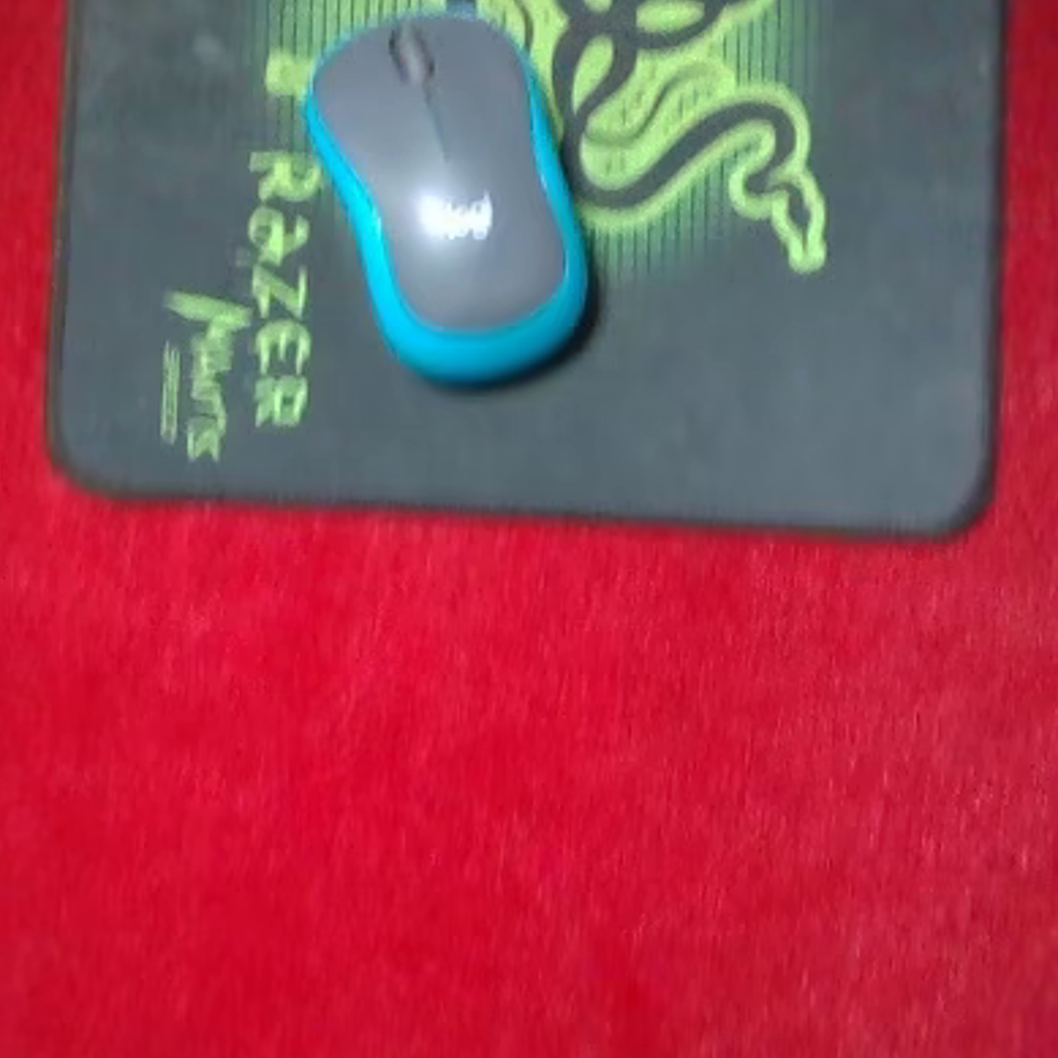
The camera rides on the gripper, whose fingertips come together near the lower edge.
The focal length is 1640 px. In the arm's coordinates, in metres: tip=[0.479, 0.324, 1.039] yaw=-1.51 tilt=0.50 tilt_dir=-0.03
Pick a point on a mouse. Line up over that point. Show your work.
Mouse: at (428, 121)
Where the gripper would land: (365, 862)
Error right in the image ≈ 0.015 m
Error up in the image ≈ 0.180 m
Image right, in the arm's axes = (cos(yaw), sin(yaw)) = (cos(-1.51), sin(-1.51)) = (0.061, -0.998)
Image up, in the arm's axes = (-sin(yaw), cos(yaw)) = (0.998, 0.061)
Move = error right · image right + error up · image up = 0.015 · (0.061, -0.998) + 0.180 · (0.998, 0.061) = (0.181, -0.004) m
Goal = tip + move = (0.479, 0.324) + (0.181, -0.004) = (0.660, 0.320) m
Length of the move = √(0.181² + (-0.004)²) = 0.181 m
Already lined up (within 0.02 m)? 0.181 ≥ 0.02, so no
